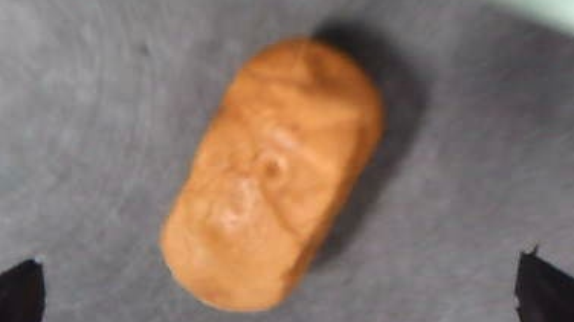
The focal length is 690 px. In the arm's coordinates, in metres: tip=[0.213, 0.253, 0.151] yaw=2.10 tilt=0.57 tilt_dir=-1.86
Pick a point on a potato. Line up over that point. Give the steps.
Potato: pixel (270, 173)
Spot straight below the gripper: (422, 215)
Gap right in the picture ~ -0.035 m
Gap up in the picture ~ 0.015 m
Picture right, in the arm's axes = (cos(yaw), sin(yaw)) = (cos(2.10), sin(2.10)) = (-0.505, 0.863)
Picture up, in the arm's axes = (-sin(yaw), cos(yaw)) = (-0.863, -0.505)
Move = gap right * picture right + gap up * picture up = -0.035 * (-0.505, 0.863) + 0.015 * (-0.863, -0.505) = (0.005, -0.038) m
Target = tip + move = (0.213, 0.253) + (0.005, -0.038) = (0.218, 0.215) m
Distance to move = sqrt(0.005**2 + (-0.038)**2) = 0.038 m
Lined up before moving (within 0.02 m)? 0.038 >= 0.02, so no
